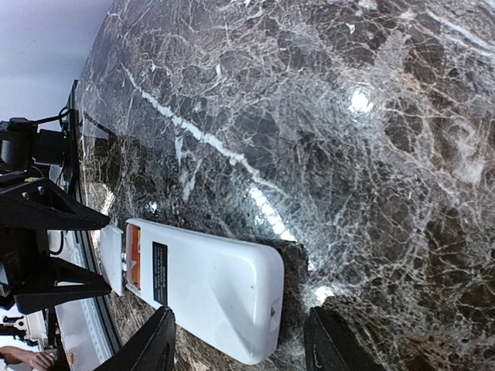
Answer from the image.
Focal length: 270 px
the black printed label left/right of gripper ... left
